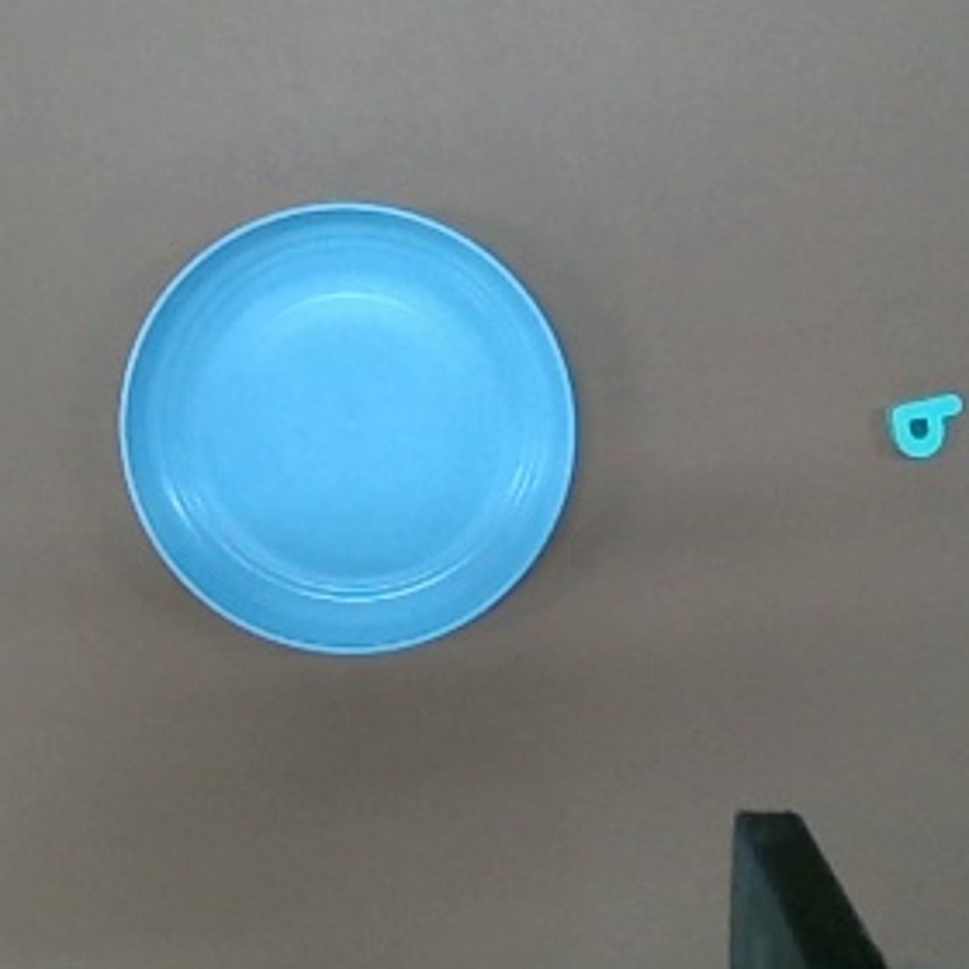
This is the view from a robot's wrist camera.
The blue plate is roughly 19.5cm across.
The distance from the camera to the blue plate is 59.8cm.
